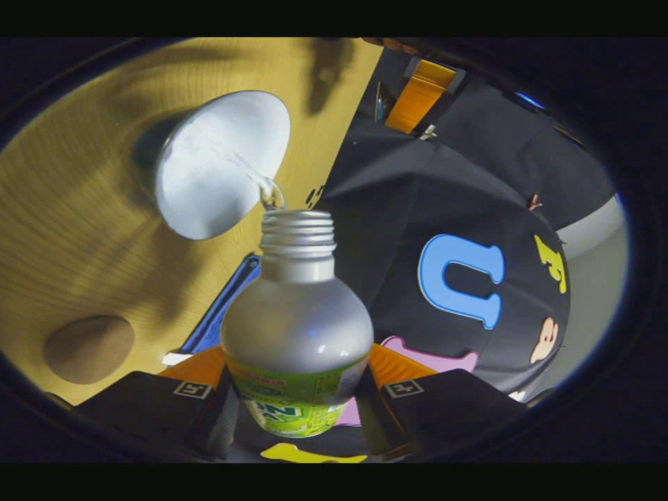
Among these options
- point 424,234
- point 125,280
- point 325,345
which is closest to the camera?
point 325,345

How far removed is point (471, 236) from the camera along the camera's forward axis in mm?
571

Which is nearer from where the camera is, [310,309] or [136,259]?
[310,309]

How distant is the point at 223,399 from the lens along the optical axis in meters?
0.060

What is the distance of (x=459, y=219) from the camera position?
1.924ft

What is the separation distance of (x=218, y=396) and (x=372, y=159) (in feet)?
2.456

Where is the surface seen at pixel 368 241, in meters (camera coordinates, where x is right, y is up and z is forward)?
(0.102, 0.029, 0.648)

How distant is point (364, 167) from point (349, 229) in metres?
0.242

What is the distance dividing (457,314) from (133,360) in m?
0.698

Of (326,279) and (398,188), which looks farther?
(398,188)

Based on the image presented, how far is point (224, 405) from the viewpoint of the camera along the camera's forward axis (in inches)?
2.28

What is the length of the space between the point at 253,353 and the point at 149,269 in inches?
5.06

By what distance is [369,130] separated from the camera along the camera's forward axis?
2.228ft

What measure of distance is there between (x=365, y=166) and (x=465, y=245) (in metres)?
0.410

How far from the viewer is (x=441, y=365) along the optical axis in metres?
0.513

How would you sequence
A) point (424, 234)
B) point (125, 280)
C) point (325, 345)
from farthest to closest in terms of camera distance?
point (424, 234)
point (125, 280)
point (325, 345)

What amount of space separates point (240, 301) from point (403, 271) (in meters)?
0.581

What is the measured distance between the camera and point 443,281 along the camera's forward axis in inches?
21.33

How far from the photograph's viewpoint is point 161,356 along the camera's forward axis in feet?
0.583

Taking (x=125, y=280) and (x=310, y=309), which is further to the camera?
(x=125, y=280)

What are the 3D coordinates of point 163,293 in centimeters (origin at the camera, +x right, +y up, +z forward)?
(-15.4, -4.5, 15.4)

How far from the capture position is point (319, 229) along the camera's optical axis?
82 mm

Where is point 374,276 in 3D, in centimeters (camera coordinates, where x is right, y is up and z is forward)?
(11.7, -8.4, 63.0)
